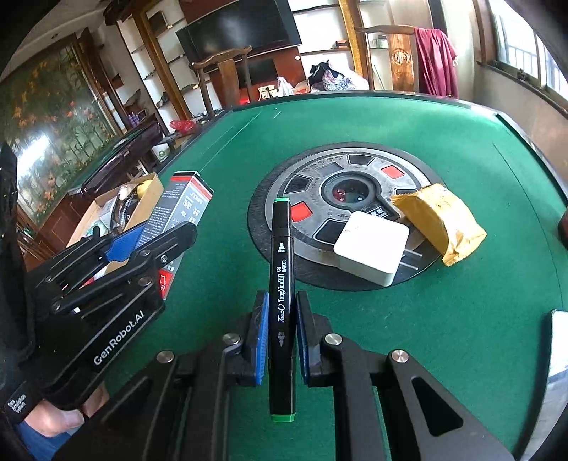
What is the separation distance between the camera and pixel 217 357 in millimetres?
66

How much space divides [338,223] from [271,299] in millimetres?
114

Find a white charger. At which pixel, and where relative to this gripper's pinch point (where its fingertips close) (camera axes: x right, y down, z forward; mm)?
(371, 246), offset (64, -32, 20)

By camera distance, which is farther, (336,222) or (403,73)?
(403,73)

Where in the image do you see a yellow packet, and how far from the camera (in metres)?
(440, 216), 0.138 metres

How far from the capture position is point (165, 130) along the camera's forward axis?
7.792 ft

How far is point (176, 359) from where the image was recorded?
2.51 inches

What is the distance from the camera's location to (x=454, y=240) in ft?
0.425

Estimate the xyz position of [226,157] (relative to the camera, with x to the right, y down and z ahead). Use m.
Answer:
(-0.100, -0.150, 0.369)

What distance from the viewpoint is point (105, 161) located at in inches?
46.52

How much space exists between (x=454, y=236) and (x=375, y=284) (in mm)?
75

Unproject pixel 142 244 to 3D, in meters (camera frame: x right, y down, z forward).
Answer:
(-0.098, 0.003, 0.131)

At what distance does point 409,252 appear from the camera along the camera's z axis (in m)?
0.162

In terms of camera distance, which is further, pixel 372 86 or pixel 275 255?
pixel 372 86

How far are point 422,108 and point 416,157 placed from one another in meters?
0.245

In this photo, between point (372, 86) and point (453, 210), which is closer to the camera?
point (453, 210)

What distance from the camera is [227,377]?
0.198ft

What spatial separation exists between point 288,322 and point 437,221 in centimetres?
13.6

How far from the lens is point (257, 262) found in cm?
20.1
